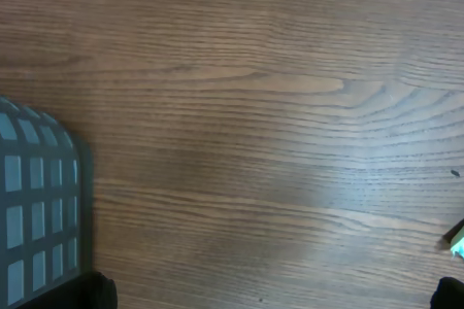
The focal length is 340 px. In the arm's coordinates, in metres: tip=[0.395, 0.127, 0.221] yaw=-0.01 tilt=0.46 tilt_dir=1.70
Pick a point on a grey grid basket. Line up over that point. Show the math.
Grey grid basket: at (11, 243)
Spot straight below the gripper: (284, 208)
Error right in the image ~ -0.173 m
Error up in the image ~ -0.013 m
Image right, in the arm's axes = (cos(yaw), sin(yaw)) = (cos(-0.01), sin(-0.01)) = (1.000, -0.010)
Image up, in the arm's axes = (-sin(yaw), cos(yaw)) = (0.010, 1.000)
Move = error right * image right + error up * image up = -0.173 * (1.000, -0.010) + (-0.013) * (0.010, 1.000) = (-0.173, -0.011) m
Target = tip + move = (0.395, 0.127) + (-0.173, -0.011) = (0.222, 0.116) m
Length of the move = sqrt((-0.173)**2 + (-0.011)**2) = 0.173 m
Lined up already (within 0.02 m)? 0.173 >= 0.02, so no
